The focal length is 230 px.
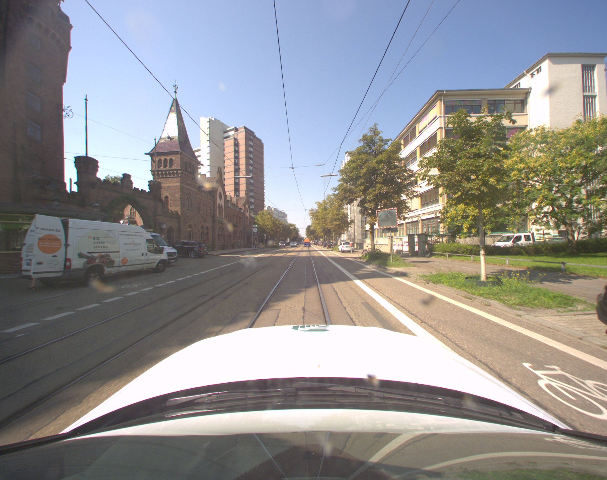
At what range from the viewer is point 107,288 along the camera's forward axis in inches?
331

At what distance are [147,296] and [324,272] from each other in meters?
7.07

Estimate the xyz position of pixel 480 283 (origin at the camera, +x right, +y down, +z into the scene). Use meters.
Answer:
(5.17, 1.34, 6.80)

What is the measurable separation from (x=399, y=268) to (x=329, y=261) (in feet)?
20.0

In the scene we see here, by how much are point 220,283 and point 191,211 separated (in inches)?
925

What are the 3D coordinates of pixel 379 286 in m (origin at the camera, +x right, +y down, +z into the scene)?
(2.36, 1.56, 7.49)

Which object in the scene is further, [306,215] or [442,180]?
[306,215]

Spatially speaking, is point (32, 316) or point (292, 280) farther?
point (292, 280)

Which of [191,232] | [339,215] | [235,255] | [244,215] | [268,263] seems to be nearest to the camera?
[268,263]

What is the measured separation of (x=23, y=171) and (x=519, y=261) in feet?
92.5

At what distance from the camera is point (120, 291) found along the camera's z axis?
7725 mm

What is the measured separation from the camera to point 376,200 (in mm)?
17109

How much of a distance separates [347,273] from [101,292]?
933 centimetres

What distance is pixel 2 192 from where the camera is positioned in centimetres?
1196

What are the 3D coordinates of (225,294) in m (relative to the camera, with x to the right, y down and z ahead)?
(-2.47, 1.63, 6.79)

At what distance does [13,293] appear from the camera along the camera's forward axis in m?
7.55

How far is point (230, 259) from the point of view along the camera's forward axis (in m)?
21.2

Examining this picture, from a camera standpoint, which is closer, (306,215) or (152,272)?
(152,272)

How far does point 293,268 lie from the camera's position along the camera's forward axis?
13074 mm

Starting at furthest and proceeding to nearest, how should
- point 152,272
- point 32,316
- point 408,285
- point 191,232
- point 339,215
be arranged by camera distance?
point 339,215, point 191,232, point 152,272, point 408,285, point 32,316

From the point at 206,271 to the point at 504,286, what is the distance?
1278 centimetres

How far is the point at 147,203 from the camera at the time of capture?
73.3ft

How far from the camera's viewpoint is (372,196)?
16.7m
